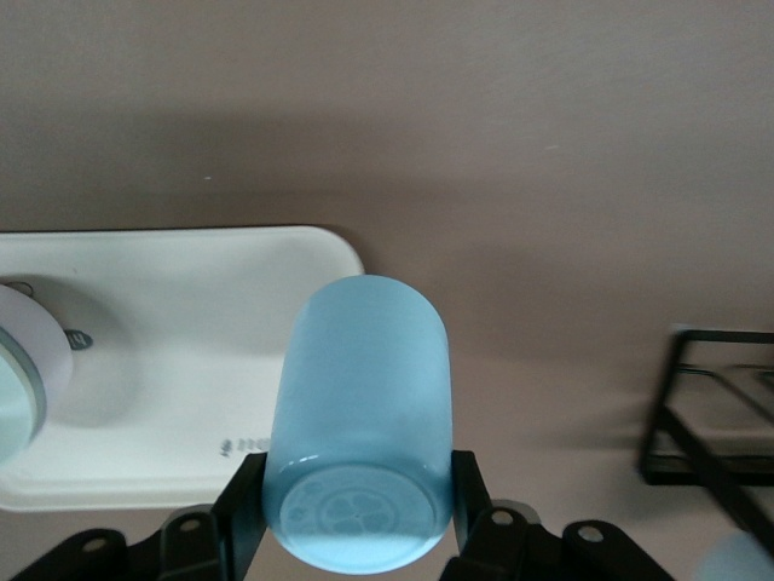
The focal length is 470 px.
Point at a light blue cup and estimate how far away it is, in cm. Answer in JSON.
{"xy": [358, 478], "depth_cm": 12.4}
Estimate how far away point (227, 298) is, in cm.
30.7
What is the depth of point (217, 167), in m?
0.276
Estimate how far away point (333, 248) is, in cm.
29.4
